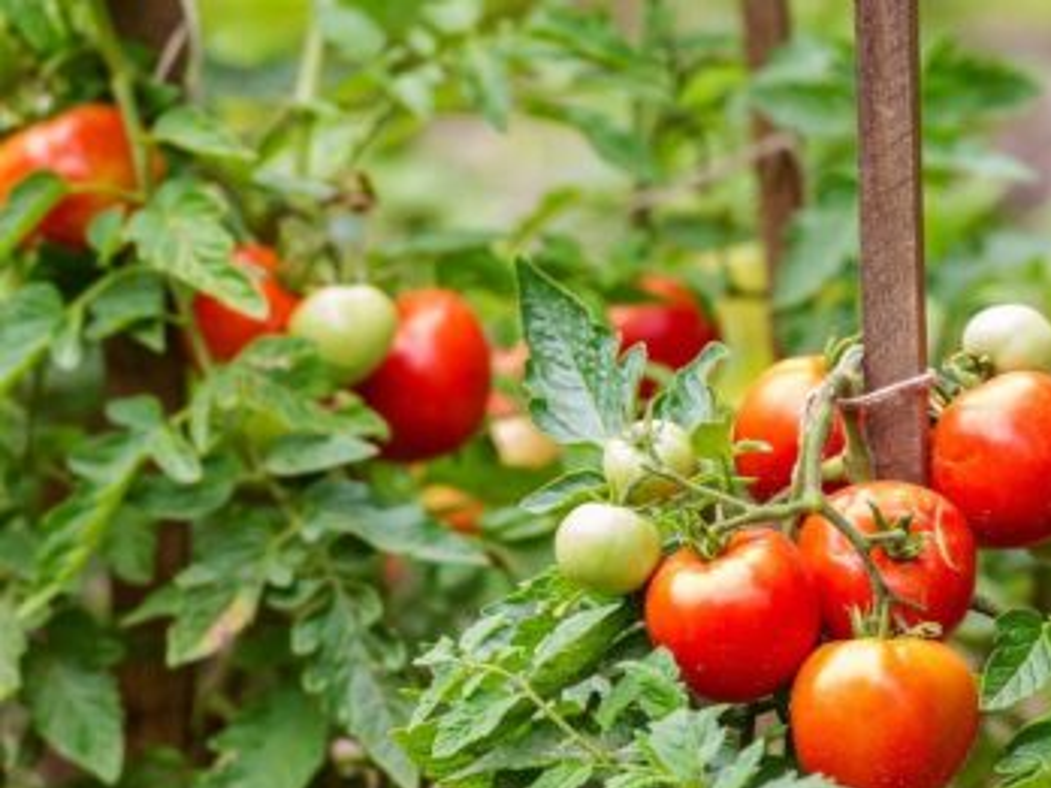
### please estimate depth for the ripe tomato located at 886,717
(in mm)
Approximately 1069 millimetres.

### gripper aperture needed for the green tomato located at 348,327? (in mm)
41 millimetres or so.

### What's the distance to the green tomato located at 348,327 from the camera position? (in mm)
Roughly 1355 millimetres.

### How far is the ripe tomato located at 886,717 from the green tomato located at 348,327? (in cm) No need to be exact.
About 38 centimetres apart.

